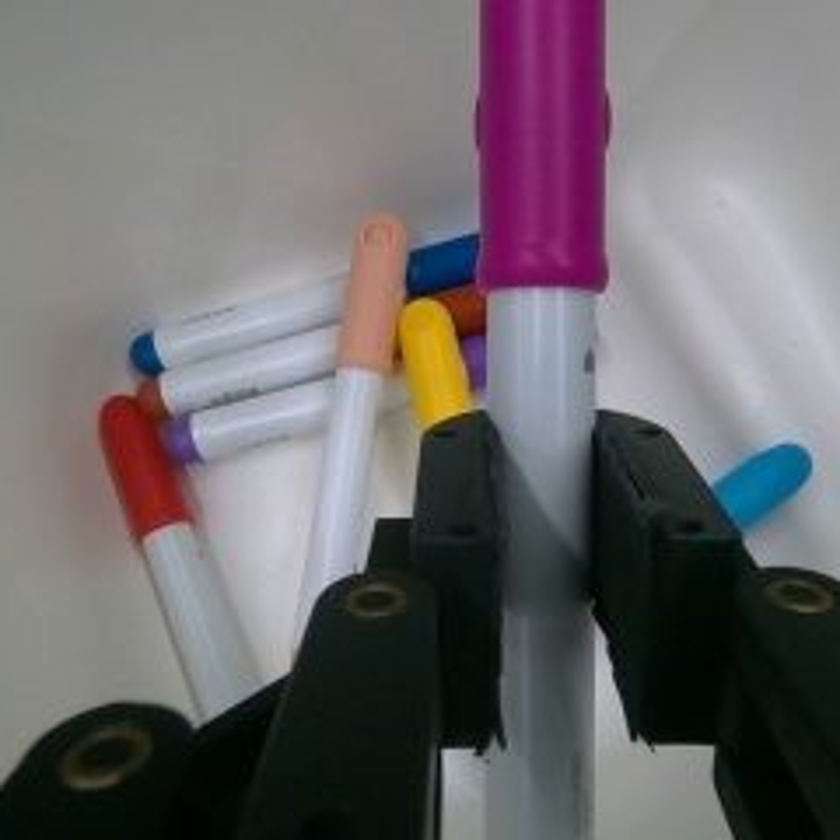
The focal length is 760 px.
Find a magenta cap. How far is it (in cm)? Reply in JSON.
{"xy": [540, 145], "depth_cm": 9.4}
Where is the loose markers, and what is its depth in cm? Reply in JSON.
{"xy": [264, 372], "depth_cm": 23.1}
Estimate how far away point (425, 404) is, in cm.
21.7
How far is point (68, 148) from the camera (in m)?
0.174
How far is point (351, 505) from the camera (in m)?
0.221
